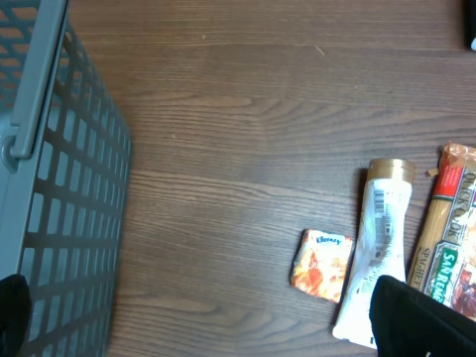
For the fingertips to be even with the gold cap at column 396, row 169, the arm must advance 10.2 in.
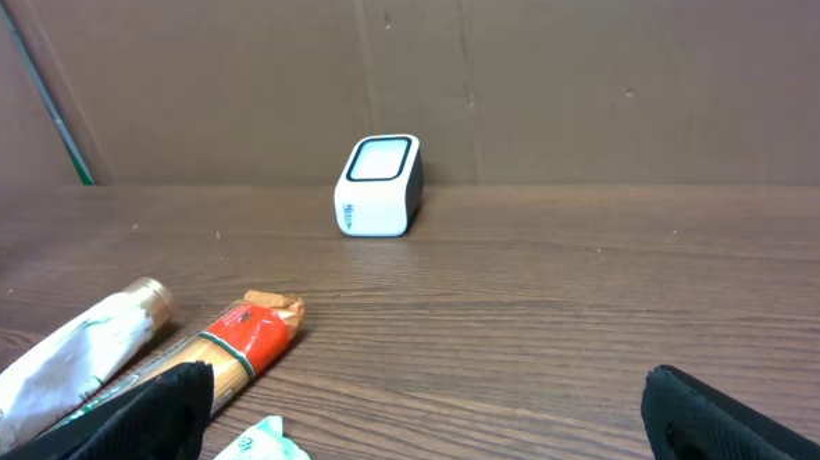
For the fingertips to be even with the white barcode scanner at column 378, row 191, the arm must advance 16.4 in.
